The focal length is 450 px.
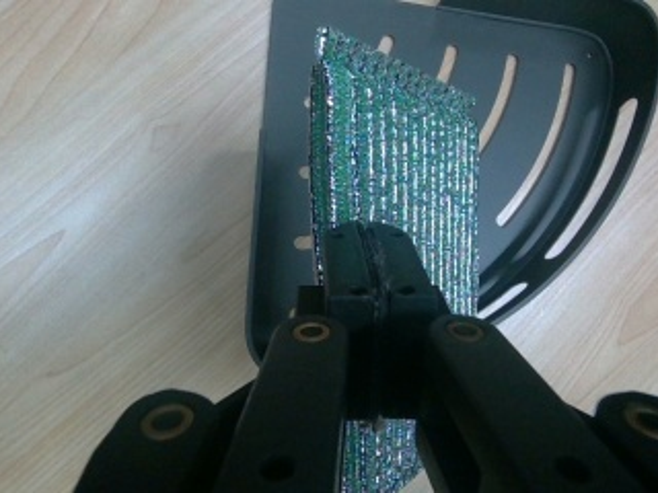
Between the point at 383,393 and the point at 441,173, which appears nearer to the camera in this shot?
the point at 383,393

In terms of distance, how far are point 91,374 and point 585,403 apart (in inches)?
11.38

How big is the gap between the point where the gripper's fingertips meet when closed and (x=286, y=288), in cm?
14.0

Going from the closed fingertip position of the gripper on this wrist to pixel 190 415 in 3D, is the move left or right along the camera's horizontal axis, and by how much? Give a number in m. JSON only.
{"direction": "left", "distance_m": 0.026}

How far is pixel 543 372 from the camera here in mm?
275

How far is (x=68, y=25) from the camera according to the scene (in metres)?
0.24

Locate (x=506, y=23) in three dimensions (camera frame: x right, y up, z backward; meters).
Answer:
(0.111, 0.140, -0.280)

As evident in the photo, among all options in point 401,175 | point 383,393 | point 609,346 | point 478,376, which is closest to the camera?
point 478,376

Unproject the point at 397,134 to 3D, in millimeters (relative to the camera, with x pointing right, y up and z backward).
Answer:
(22, 36, -144)

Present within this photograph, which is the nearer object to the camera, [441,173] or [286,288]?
[441,173]

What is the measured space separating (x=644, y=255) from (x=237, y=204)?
260 millimetres

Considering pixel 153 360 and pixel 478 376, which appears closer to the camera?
pixel 478 376

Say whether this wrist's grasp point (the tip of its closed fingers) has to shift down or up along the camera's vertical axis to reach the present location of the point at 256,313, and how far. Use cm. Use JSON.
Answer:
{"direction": "down", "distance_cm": 2.9}

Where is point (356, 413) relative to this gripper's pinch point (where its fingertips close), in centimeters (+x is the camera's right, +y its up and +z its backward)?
(-0.2, -2.5, 2.6)

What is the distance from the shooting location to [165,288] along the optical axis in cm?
24.0

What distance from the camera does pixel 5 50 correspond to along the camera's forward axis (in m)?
0.23

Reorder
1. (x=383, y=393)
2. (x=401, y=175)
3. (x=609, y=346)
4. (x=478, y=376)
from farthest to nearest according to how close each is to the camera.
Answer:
(x=609, y=346) → (x=401, y=175) → (x=383, y=393) → (x=478, y=376)

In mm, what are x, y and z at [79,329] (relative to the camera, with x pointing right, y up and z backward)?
(-132, -44, -232)

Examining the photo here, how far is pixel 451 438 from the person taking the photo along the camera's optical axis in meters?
0.07

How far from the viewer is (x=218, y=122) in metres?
0.25

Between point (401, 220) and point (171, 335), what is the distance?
0.15 m

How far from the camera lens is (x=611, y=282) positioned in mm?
285

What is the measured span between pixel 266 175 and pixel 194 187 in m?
0.04

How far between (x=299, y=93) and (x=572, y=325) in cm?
21.9

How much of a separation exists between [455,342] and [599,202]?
227mm

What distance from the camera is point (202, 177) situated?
24.6cm

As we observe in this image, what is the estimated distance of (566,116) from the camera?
0.933ft
